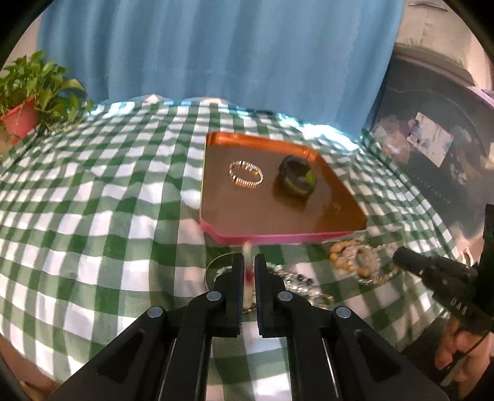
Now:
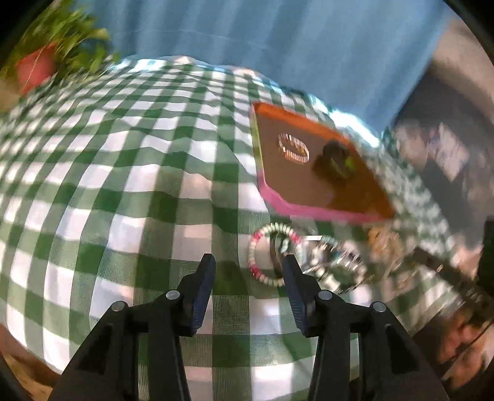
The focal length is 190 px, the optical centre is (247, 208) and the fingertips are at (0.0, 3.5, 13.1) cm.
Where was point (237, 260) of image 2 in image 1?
[172, 290]
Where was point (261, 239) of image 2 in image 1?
[198, 271]
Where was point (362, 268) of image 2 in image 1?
[315, 290]
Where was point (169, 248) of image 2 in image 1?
[119, 280]
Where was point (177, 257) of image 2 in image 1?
[124, 287]
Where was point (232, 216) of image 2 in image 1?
[171, 250]
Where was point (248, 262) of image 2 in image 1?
[183, 292]
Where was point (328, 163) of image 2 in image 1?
[283, 182]
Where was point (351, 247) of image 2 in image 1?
[304, 270]
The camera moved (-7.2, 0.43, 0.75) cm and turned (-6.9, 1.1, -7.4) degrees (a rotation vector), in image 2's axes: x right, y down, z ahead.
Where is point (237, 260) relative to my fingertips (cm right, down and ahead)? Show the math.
Match in image 1: (172, 290)
Lens distortion: too large to triangulate
Estimated depth ≈ 15.1 cm
Right of the camera ≈ -0.8 cm
Down from the camera ≈ 4.3 cm
Offset = (right, down, depth) - fingertips = (-0.8, 4.3, 15.1) - (0.0, 3.5, 13.1) = (-0.8, 0.8, 2.0) cm
If I closed now, would that point be between the fingertips? no
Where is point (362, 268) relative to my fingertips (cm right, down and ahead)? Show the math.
Match in image 1: (315, 290)
Lens distortion: too large to triangulate
Estimated depth ≈ 18.0 cm
Right of the camera ≈ 13.1 cm
Down from the camera ≈ 6.9 cm
Offset = (right, down, depth) - fingertips = (13.1, 6.9, 18.0) - (0.0, 3.5, 13.1) = (13.1, 3.4, 4.9) cm
If I closed now, would that point be between the fingertips? no
